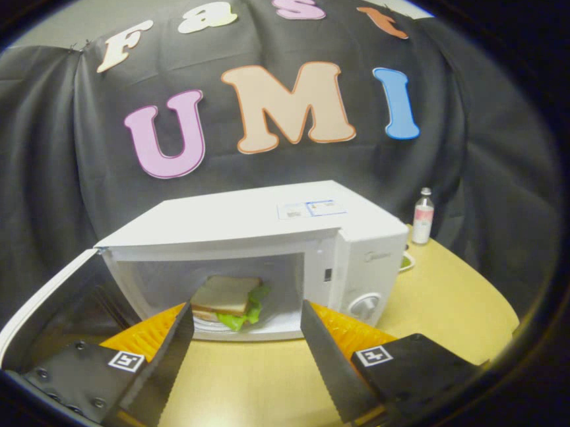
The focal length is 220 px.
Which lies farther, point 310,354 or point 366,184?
point 366,184

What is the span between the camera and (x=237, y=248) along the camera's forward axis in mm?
235

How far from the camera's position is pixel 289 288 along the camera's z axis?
16.55 inches

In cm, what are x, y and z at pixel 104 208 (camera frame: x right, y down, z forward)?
(-71.0, -2.8, 61.5)

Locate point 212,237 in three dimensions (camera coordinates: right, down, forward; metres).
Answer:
(-0.083, 0.032, 0.234)

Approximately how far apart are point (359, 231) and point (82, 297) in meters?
0.357

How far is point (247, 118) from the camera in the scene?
561 mm

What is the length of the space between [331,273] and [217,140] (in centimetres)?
53.1

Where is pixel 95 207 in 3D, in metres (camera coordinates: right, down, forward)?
(-0.766, -0.036, 0.606)

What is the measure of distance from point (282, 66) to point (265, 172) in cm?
40.1

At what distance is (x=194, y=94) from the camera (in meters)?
0.509

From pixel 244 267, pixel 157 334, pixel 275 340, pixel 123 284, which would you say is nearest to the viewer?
pixel 157 334

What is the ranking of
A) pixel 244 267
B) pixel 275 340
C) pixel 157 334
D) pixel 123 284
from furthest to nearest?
pixel 244 267
pixel 275 340
pixel 123 284
pixel 157 334

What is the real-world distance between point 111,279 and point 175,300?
0.544 feet

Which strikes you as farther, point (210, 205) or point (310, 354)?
point (210, 205)

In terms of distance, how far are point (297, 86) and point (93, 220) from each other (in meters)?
0.987

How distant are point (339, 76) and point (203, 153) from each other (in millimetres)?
529

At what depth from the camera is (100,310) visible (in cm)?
17.9

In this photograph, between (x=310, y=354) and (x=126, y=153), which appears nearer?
(x=310, y=354)

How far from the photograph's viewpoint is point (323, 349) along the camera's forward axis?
0.091 meters

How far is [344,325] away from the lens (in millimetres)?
106

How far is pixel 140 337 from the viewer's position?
71 mm

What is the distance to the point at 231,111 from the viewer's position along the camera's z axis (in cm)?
54.6
